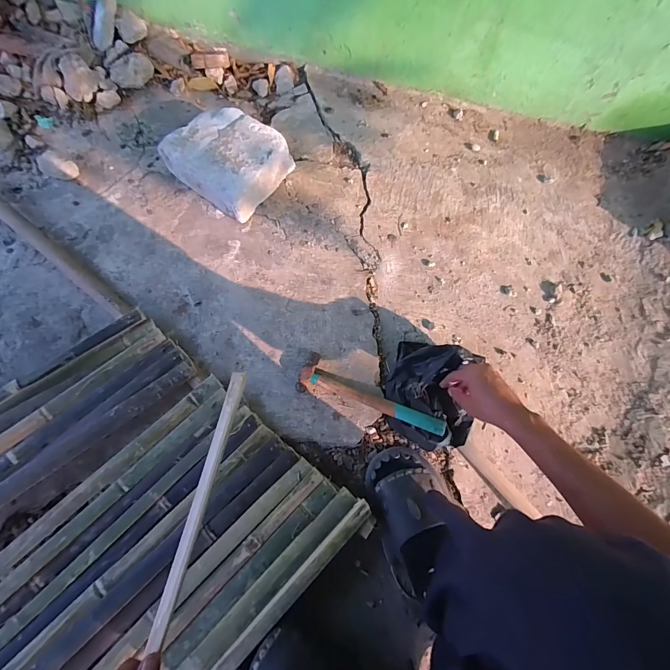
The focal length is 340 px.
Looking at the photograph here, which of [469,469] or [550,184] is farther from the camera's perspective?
[550,184]

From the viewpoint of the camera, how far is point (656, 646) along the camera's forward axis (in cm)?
17.2

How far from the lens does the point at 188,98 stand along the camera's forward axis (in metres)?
0.901

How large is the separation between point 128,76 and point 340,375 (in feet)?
3.072

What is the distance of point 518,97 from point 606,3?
210 millimetres

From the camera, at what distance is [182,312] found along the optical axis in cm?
71.7

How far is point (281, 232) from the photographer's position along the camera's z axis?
2.550 ft

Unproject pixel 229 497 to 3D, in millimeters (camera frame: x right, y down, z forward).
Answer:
(-178, 275, 582)

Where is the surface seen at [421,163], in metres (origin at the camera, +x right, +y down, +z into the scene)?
(0.206, -0.409, 0.820)

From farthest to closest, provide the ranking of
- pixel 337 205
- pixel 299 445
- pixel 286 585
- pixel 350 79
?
pixel 350 79
pixel 337 205
pixel 299 445
pixel 286 585

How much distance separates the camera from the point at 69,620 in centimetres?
51.4

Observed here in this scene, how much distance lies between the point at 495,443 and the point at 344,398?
311mm

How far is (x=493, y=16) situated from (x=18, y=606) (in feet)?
4.445

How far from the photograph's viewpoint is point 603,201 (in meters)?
0.807

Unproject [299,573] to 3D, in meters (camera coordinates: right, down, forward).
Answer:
(-0.057, 0.380, 0.549)

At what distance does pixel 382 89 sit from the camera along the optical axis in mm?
885

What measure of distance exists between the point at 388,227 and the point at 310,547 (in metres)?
0.650

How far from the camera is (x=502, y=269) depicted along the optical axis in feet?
2.526

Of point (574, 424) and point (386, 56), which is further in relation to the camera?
point (386, 56)

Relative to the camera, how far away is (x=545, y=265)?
30.56 inches

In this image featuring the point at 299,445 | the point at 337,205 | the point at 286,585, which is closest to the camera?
the point at 286,585

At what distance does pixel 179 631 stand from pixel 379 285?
0.687 metres

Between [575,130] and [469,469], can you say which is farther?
[575,130]
